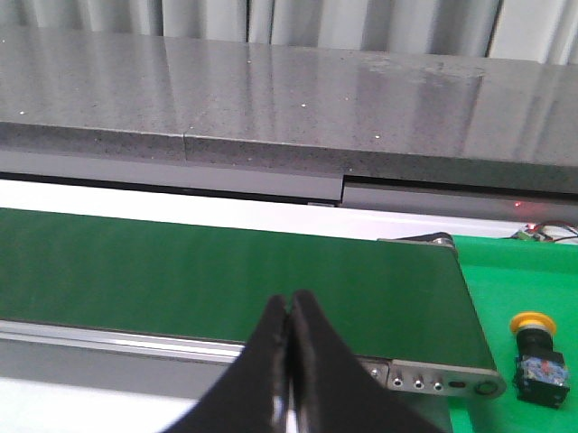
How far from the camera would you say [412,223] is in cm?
58.4

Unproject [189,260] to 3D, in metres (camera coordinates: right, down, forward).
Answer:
(-0.096, 0.049, 0.409)

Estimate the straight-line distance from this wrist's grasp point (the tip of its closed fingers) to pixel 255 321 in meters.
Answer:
0.240

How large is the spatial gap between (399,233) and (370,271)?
0.181 m

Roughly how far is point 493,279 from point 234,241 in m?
0.286

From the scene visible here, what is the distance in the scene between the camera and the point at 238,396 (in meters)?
0.070

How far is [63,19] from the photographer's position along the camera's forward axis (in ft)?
3.361

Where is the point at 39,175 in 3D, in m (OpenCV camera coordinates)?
(-0.363, -0.046, 0.640)

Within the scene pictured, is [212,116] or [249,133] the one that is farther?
[212,116]

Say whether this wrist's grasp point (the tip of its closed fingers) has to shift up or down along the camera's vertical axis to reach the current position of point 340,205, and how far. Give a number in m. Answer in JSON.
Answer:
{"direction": "up", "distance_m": 0.035}

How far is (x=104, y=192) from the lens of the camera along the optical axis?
633mm

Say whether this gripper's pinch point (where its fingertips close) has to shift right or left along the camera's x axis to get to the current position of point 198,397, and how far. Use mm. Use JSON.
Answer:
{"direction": "left", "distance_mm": 79}

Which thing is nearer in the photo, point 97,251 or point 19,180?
point 97,251

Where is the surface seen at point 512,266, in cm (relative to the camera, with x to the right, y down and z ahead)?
(24.7, 6.7, 50.1)

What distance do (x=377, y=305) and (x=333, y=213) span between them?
0.248 m

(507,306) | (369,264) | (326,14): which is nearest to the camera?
(369,264)

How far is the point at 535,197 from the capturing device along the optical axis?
1.886ft

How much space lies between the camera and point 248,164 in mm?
583

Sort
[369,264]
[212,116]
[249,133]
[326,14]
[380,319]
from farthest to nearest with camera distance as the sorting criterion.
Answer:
[326,14] > [212,116] > [249,133] > [369,264] > [380,319]

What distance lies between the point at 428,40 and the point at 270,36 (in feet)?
1.137

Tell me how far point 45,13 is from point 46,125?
60.3 cm

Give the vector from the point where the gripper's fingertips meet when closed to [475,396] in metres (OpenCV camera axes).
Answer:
(0.129, 0.103, 0.200)

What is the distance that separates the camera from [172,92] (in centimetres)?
70.5

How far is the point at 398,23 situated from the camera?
3.162ft

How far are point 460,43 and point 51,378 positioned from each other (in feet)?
3.169

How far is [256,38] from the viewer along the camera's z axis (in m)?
0.991

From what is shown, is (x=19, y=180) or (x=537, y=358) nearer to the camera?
(x=537, y=358)
